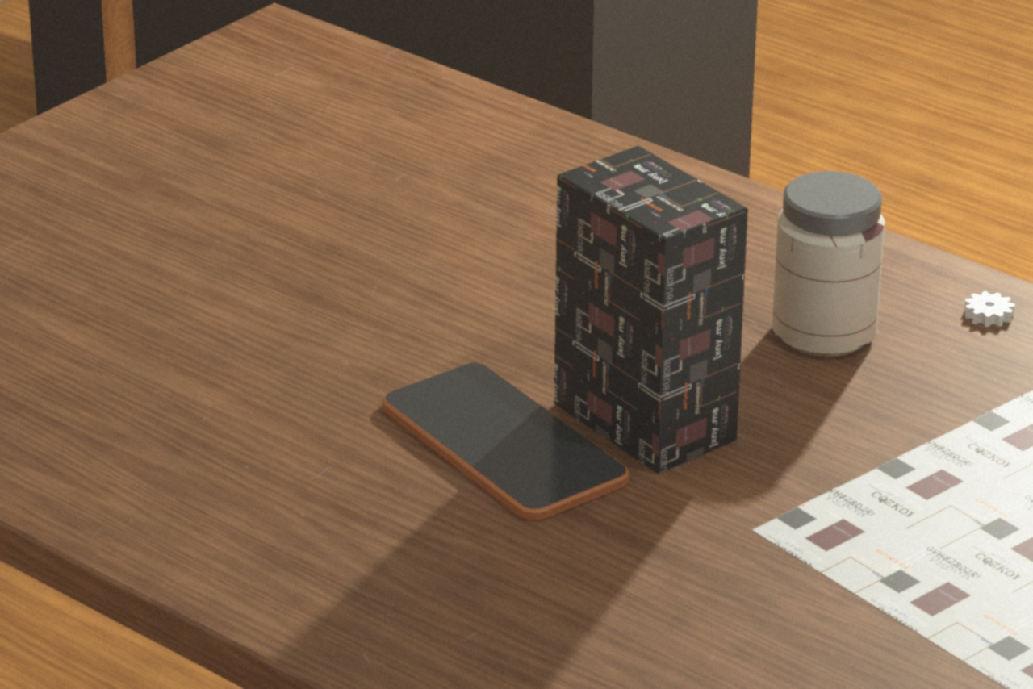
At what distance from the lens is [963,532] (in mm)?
1900

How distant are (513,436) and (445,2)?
3.771 ft

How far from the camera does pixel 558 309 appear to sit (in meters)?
1.979

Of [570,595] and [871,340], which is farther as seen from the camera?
[871,340]

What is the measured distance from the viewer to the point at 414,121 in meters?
2.344

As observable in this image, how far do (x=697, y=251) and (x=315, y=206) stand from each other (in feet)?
1.382

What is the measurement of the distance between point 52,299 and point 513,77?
38.78 inches

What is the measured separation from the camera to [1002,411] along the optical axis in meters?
2.013

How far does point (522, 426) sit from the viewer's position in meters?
1.980

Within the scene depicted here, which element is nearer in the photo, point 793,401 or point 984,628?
point 984,628

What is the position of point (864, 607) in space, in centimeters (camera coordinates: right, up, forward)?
(19.4, -14.6, 183.6)

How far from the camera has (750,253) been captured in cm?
218.1

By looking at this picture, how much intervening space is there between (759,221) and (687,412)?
1.015ft

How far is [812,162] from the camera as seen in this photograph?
359.8cm

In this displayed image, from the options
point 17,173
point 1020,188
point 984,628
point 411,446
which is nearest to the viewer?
point 984,628

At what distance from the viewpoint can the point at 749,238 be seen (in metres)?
2.199

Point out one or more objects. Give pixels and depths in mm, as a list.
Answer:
- box [649,306]: 1902 mm
- phone [505,441]: 1965 mm

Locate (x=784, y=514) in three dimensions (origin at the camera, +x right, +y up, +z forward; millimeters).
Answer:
(155, -99, 1915)
